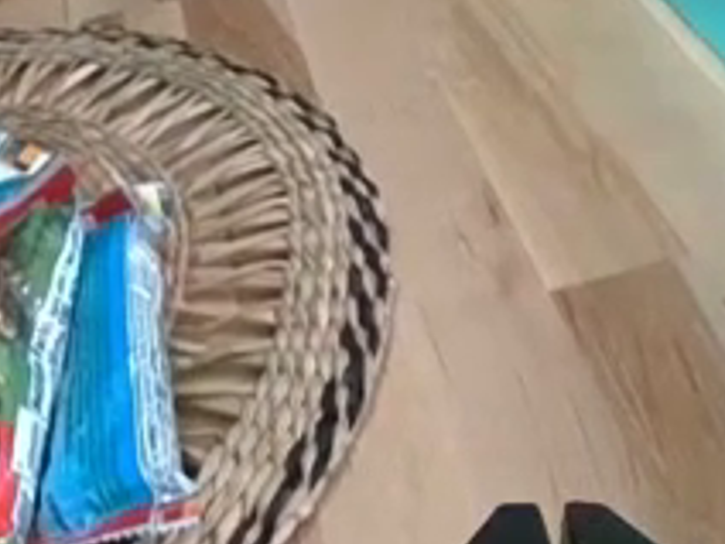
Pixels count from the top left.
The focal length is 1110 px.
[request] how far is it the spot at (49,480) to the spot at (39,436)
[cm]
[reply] 1.1 cm
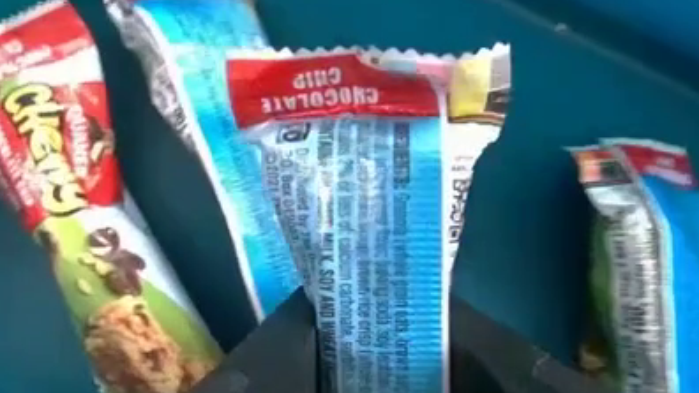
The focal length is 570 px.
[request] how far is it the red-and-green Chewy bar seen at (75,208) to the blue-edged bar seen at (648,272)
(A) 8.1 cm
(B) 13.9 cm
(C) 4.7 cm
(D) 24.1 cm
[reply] B
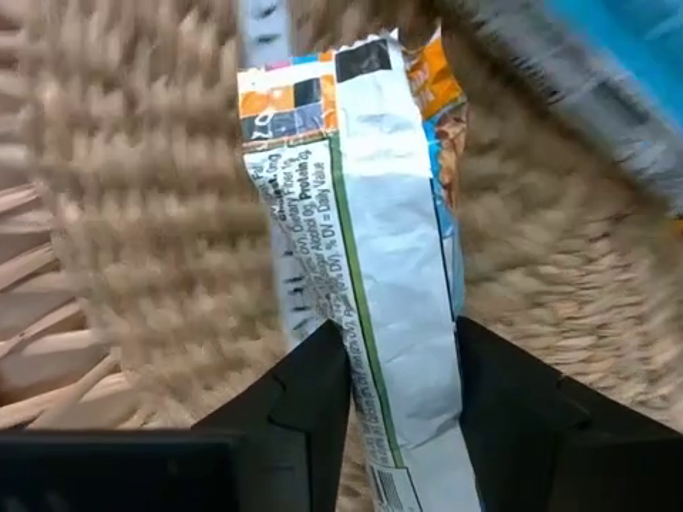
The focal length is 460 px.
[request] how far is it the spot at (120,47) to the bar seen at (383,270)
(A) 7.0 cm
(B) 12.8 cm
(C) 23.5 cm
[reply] A
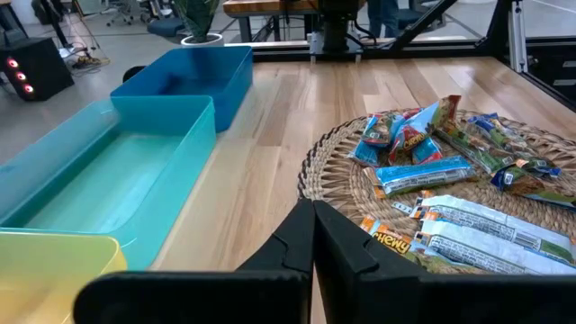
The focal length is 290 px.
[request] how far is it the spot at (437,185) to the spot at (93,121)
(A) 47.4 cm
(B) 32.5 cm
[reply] A
